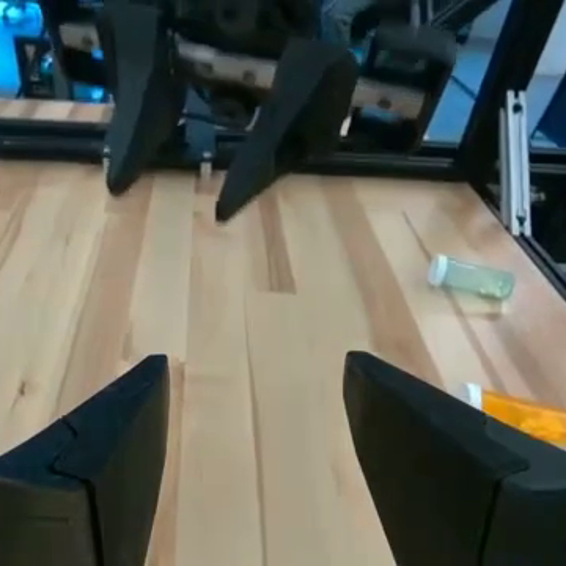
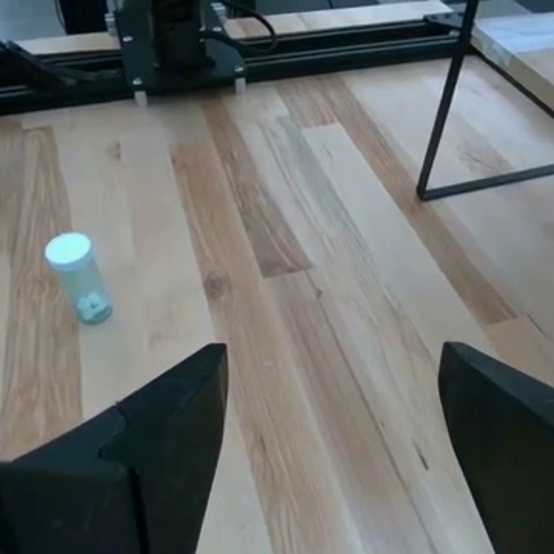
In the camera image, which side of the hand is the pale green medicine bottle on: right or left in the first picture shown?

right

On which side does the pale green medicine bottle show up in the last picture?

left

